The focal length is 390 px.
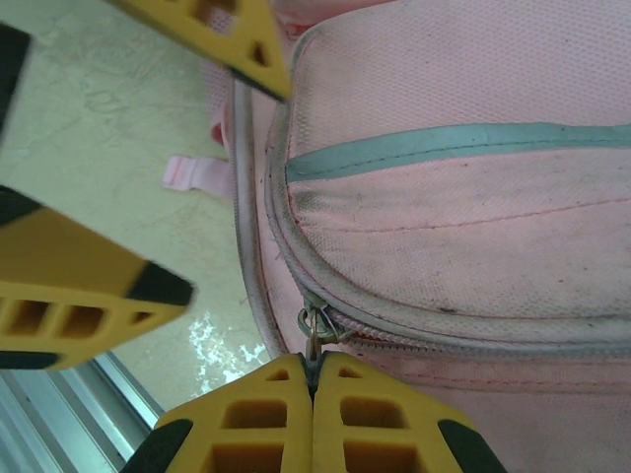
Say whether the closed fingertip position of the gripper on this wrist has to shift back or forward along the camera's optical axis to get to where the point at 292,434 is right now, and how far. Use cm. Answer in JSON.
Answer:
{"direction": "back", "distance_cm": 3.4}

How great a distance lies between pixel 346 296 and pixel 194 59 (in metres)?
0.282

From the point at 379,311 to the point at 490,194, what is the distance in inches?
1.90

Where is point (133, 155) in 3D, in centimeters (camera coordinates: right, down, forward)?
(-13.9, -6.1, 29.8)

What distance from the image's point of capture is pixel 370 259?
0.312ft

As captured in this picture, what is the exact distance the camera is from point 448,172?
0.358ft

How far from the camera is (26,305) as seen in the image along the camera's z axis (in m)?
0.095

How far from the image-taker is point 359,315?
0.087 metres

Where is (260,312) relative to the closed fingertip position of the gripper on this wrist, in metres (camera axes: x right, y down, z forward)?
(-0.019, -0.007, 0.040)

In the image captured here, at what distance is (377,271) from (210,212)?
0.193 metres

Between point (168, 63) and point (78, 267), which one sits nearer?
point (78, 267)

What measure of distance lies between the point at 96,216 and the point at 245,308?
148 millimetres

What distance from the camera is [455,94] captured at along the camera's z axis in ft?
0.429

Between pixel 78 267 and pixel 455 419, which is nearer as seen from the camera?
pixel 455 419

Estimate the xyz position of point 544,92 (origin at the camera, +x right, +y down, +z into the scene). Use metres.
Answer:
(0.075, -0.046, 0.125)

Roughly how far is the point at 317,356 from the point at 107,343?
62mm

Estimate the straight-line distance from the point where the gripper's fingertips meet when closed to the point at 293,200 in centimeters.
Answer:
4.6

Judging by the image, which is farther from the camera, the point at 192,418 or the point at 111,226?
the point at 111,226

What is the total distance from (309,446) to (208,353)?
19.8cm

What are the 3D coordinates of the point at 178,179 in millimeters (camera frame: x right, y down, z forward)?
(-96, -39, 278)

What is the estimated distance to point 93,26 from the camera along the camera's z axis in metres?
0.352

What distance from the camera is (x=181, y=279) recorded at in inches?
5.09

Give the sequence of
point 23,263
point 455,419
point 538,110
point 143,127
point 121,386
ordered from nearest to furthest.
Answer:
1. point 455,419
2. point 23,263
3. point 538,110
4. point 121,386
5. point 143,127

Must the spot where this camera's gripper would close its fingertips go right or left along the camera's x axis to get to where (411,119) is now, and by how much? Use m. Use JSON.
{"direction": "right", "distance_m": 0.032}

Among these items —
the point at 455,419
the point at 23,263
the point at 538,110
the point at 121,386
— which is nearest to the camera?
the point at 455,419

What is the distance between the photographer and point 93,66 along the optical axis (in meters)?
0.339

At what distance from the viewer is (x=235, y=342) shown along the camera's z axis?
9.31 inches
